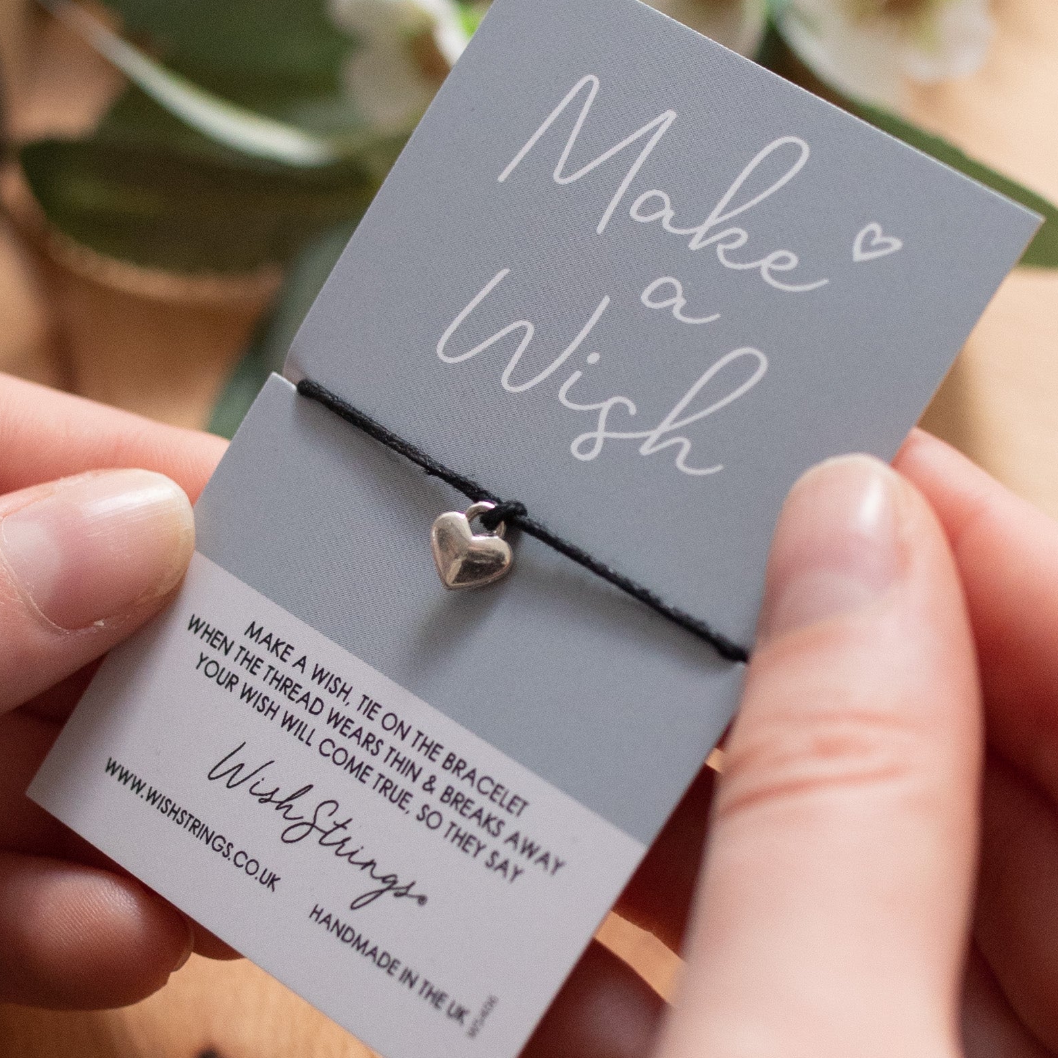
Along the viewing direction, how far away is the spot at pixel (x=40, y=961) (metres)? 0.233 m
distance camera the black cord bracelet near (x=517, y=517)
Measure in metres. 0.211 m
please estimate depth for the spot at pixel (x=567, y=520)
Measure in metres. 0.211 m
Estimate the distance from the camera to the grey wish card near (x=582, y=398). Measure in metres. 0.212 m
